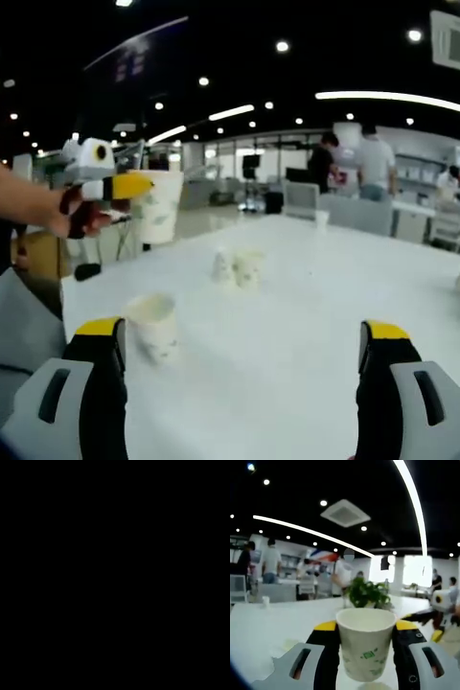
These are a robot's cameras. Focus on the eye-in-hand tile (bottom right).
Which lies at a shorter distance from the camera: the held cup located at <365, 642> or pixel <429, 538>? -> The held cup located at <365, 642>
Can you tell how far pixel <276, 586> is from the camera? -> 883 millimetres
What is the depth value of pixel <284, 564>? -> 4289 millimetres
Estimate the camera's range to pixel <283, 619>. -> 542 millimetres
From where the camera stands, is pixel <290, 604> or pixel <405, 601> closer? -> Pixel <290, 604>
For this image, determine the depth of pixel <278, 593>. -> 880 millimetres
